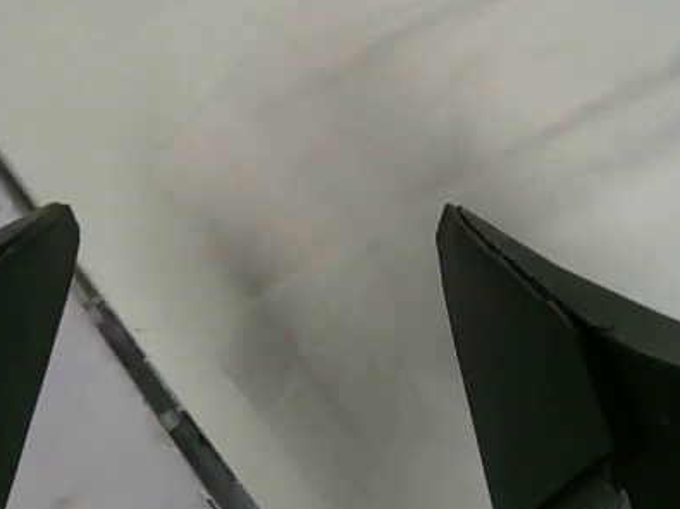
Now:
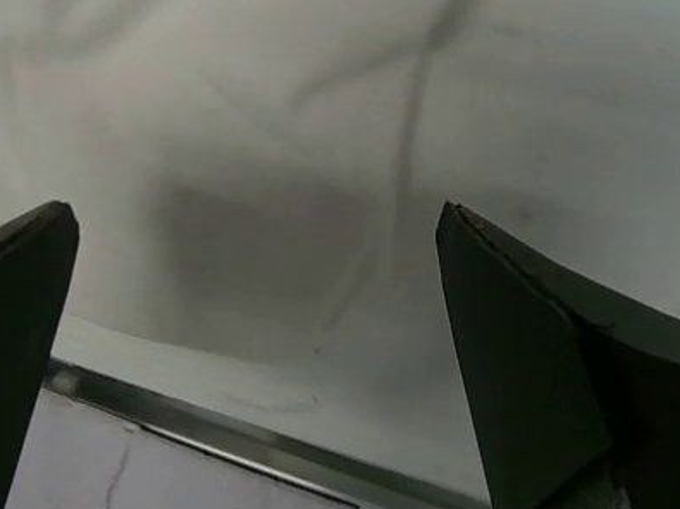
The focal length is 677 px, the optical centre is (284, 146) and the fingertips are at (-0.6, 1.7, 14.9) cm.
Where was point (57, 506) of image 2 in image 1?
[77, 490]
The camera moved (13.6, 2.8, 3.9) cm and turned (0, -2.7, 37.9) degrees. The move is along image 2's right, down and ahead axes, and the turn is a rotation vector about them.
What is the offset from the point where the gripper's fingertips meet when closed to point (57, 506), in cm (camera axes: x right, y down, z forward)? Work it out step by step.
In image 1: (77, 490)
Lens distortion: small
Without the rotation = (77, 490) rotated by (0, 2.7, -37.9) degrees = (361, 533)
Disparity in x = 361 - 57 = 304 px
Pixels from centre = 361 - 284 = 77 px
Depth = (focal length * move right - pixels from centre * move ahead) / disparity = (677 * 13.6 - 77 * 3.9) / 304 = (9207.2 - 300.3) / 304 = 8906.9 / 304 = 29.3 cm
Right of the camera ≈ -10.0 cm
Down from the camera ≈ 15.8 cm
Offset = (right, down, depth) - fingertips = (-10.0, 15.8, 29.3) - (-0.6, 1.7, 14.9) = (-9.4, 14.1, 14.4) cm
Between the fingers? no
